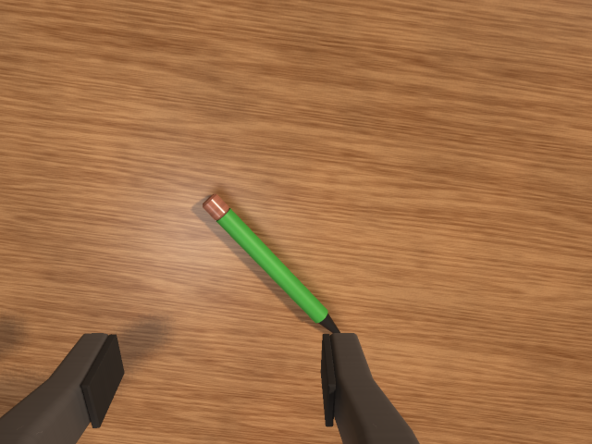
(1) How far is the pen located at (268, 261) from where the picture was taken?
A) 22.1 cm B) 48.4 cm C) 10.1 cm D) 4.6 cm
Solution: A
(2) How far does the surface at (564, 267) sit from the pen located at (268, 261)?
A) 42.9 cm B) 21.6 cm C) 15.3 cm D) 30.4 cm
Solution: C
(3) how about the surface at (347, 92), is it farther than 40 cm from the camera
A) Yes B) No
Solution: B
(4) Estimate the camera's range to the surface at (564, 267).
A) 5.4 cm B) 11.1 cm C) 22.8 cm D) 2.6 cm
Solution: C
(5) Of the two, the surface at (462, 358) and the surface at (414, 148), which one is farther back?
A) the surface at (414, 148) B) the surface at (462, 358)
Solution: B
